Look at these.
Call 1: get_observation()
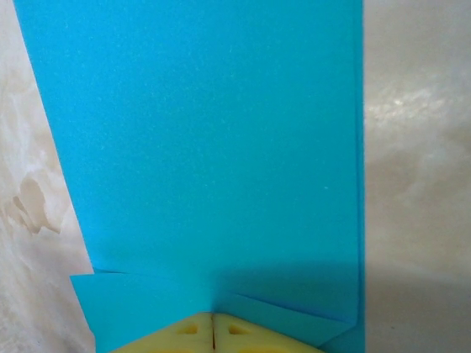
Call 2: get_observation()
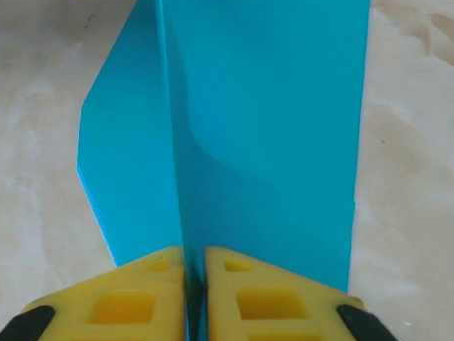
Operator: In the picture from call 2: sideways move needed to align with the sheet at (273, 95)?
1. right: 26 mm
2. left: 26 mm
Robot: 1
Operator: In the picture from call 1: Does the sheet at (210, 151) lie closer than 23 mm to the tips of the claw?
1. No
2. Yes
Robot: 1
